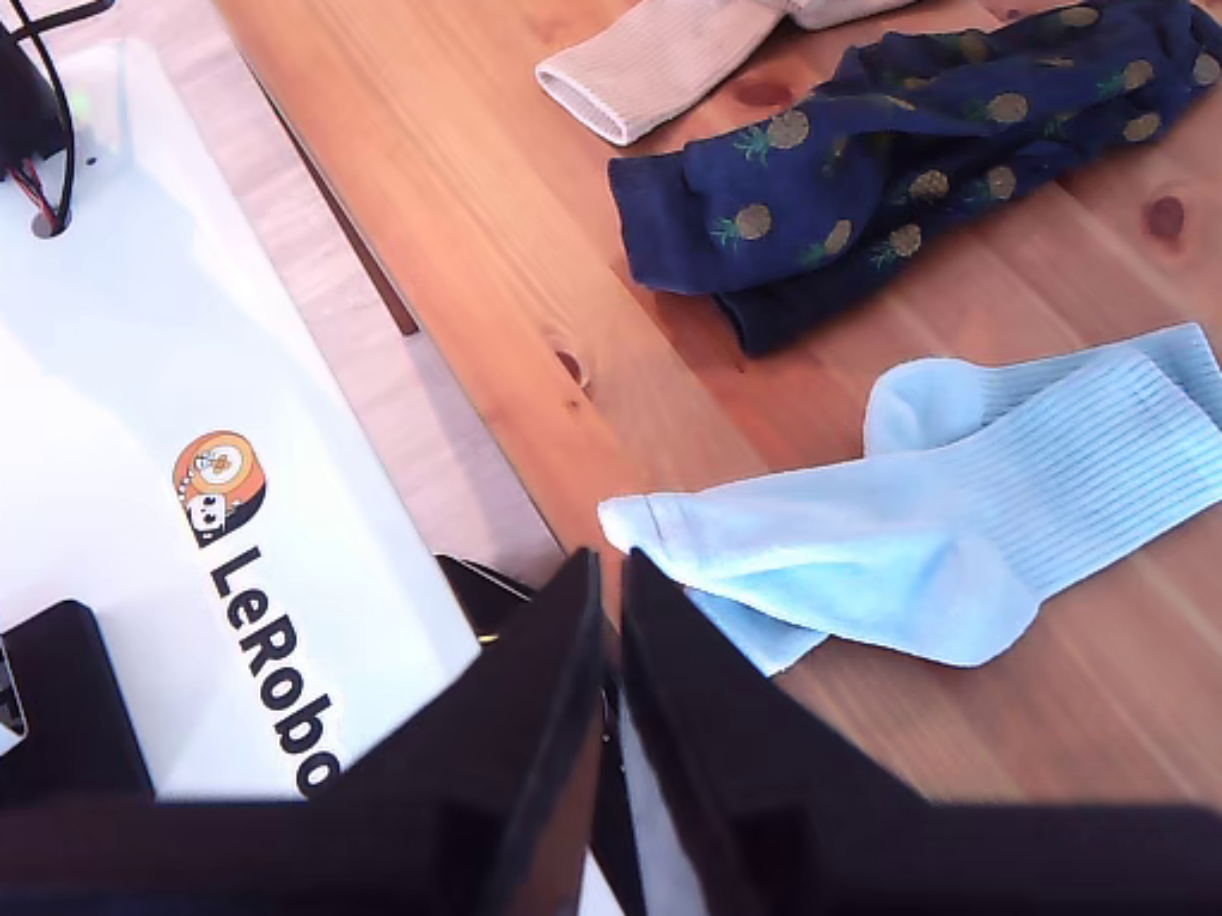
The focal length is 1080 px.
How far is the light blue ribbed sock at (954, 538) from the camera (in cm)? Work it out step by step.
True size ≈ 10.1 cm
Endpoints: (885, 388), (1004, 646)
Apparent size = √((1004 - 885)² + (646 - 388)²) = 284 px
Depth = focal length × true size / apparent size = 1080 × 10.1 / 284 = 38.4 cm
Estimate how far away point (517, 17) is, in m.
0.576
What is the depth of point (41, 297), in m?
0.508
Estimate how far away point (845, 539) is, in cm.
36.8
